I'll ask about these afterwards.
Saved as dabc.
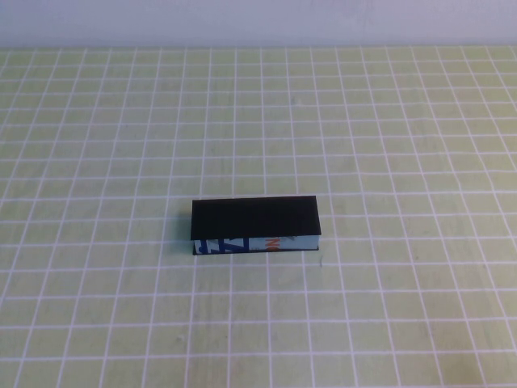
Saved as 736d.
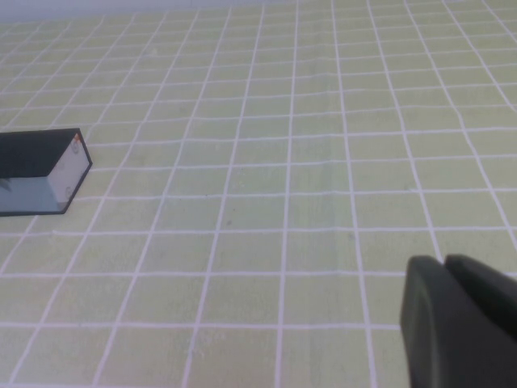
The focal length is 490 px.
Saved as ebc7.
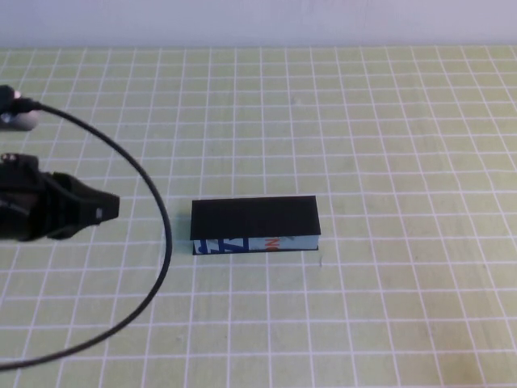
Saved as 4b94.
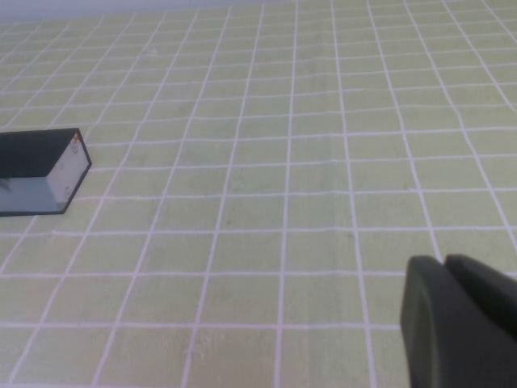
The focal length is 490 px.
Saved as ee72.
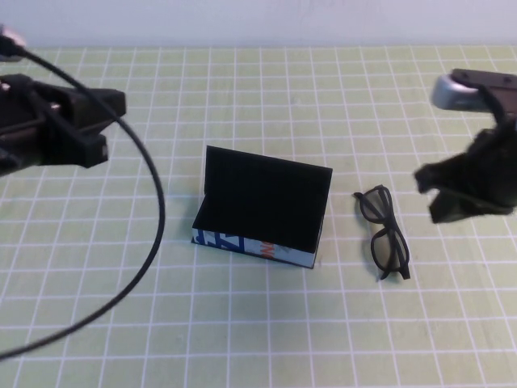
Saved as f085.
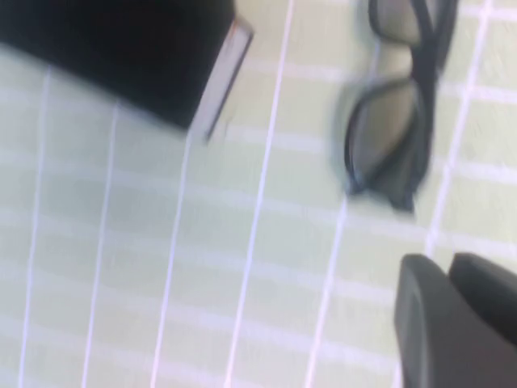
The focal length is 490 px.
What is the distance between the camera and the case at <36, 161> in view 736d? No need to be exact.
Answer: approximately 15 inches
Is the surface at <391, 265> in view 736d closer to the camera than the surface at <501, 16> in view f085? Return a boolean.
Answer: false
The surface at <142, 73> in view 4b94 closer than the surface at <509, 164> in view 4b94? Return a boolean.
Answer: false
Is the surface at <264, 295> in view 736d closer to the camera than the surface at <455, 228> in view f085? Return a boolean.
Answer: false
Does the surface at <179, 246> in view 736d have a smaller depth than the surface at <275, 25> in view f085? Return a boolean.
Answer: false
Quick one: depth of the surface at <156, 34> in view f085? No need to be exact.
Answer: approximately 10 inches
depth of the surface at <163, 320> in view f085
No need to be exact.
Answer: approximately 12 inches
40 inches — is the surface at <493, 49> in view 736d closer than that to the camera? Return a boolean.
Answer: true
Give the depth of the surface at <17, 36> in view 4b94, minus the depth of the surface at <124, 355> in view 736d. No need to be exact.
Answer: 17 inches
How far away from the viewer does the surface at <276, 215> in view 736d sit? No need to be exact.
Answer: approximately 14 inches
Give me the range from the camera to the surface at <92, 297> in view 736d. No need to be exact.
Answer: approximately 12 inches
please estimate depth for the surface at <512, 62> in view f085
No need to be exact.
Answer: approximately 10 inches
